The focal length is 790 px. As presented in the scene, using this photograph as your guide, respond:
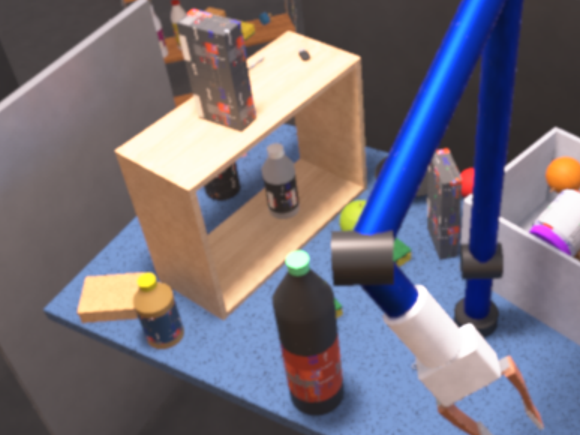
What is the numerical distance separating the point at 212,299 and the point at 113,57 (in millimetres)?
660

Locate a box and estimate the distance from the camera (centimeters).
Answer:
(444,204), 134.6 centimeters

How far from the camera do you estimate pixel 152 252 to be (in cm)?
142.2

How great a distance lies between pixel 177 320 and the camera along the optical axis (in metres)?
1.343

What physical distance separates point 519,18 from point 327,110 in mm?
628

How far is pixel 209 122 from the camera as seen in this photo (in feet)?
4.280

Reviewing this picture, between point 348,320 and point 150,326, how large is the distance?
335 millimetres

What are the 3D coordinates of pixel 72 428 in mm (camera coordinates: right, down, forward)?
(-543, 527, 1986)

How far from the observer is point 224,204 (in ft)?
5.304

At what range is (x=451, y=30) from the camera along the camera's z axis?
2.777ft

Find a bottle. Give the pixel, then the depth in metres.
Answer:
(281, 183), 1.487 metres

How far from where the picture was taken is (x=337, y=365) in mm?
1175

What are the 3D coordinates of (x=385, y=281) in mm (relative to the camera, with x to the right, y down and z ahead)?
(95, 63, 779)

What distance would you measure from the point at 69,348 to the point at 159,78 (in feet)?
2.204

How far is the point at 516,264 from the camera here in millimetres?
1284

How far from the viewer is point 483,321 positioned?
4.203 feet
